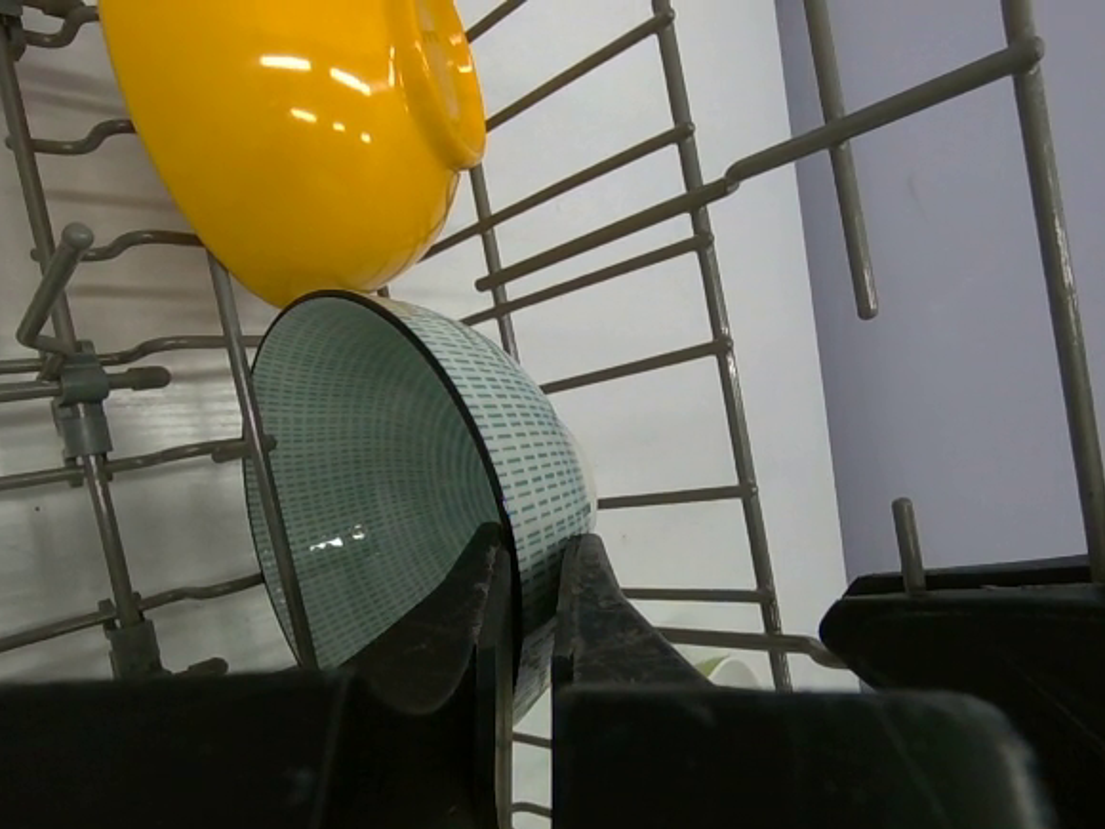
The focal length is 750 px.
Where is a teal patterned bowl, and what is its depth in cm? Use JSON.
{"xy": [397, 477], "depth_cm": 20.4}
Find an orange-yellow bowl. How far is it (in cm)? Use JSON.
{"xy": [282, 134], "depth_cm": 16.4}
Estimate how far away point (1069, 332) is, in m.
0.14
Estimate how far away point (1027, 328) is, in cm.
57.2
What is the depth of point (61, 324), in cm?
19.3
